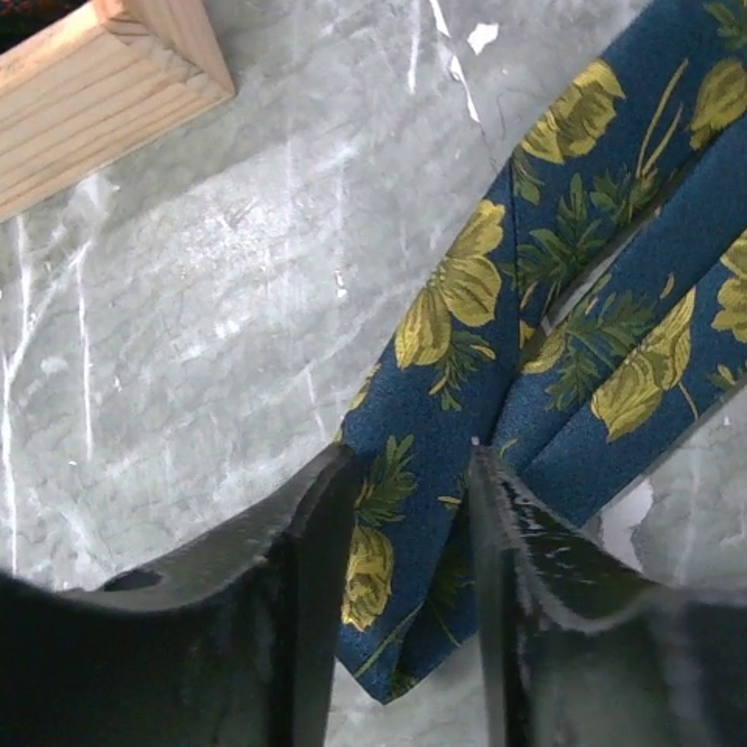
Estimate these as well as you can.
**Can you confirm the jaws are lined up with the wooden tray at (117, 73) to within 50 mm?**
No.

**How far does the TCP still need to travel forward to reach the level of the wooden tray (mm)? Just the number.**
75

